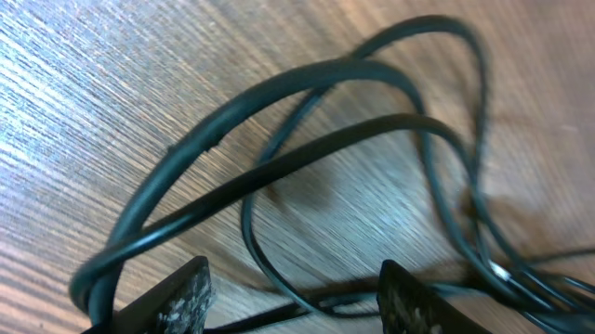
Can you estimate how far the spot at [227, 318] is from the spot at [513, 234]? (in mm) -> The 3D distance between the spot at [513, 234] and the spot at [227, 318] comes to 134 millimeters.
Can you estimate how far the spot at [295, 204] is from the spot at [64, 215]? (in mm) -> The 3D distance between the spot at [64, 215] and the spot at [295, 204] comes to 75 millimeters.
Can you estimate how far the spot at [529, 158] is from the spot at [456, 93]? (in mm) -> The 3D distance between the spot at [456, 93] and the spot at [529, 158] comes to 48 millimeters.
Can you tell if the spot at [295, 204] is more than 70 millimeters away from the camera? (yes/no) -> Yes
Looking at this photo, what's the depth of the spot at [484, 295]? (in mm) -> From the lens, the spot at [484, 295] is about 149 millimeters away.
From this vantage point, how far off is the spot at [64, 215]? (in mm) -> Along the camera's viewing axis, the spot at [64, 215] is 96 millimeters out.
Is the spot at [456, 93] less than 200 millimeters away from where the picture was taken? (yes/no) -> Yes
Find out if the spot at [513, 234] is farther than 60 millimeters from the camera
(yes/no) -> Yes
